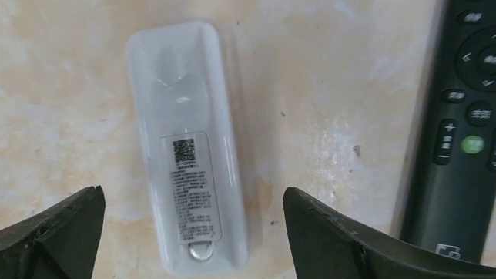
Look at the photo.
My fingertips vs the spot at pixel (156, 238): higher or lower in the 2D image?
Higher
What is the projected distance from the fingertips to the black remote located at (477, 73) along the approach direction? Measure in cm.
~4.5 cm
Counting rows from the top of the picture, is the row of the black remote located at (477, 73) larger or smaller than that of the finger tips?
Smaller
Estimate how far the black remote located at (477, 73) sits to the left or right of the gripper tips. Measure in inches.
Right 5.3 in
